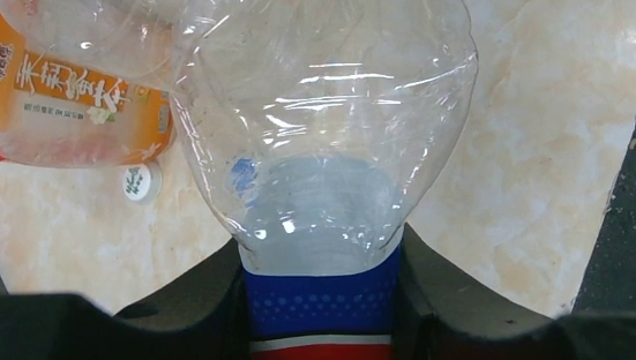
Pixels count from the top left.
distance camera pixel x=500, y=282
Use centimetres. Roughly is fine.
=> The camera is 24 centimetres from pixel x=500, y=282.
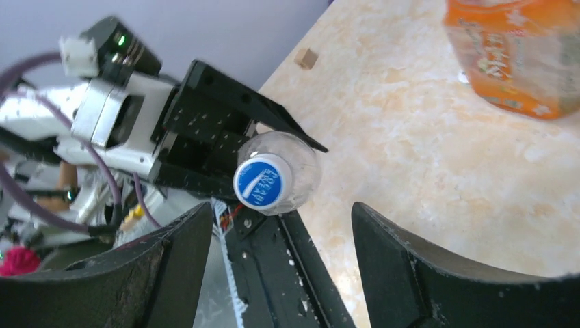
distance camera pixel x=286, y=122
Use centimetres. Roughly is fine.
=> The camera is 27 centimetres from pixel x=286, y=122.
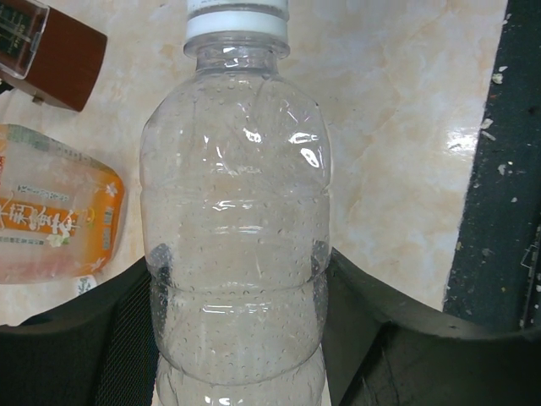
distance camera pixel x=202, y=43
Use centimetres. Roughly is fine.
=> The camera is 10 centimetres from pixel x=202, y=43.
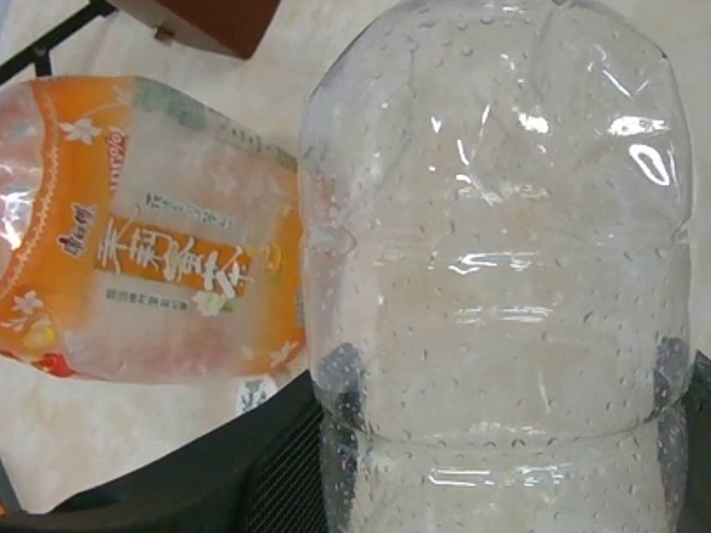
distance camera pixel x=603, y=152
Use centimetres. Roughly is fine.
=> The camera is 9 centimetres from pixel x=603, y=152.
